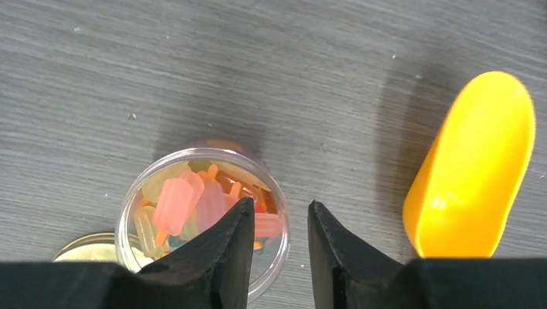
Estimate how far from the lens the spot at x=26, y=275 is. approx. 0.034 m
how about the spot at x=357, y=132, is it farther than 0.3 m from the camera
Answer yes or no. no
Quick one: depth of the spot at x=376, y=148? approx. 0.220 m
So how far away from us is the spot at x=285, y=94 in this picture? approx. 0.207 m
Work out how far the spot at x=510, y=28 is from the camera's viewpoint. approx. 0.212 m
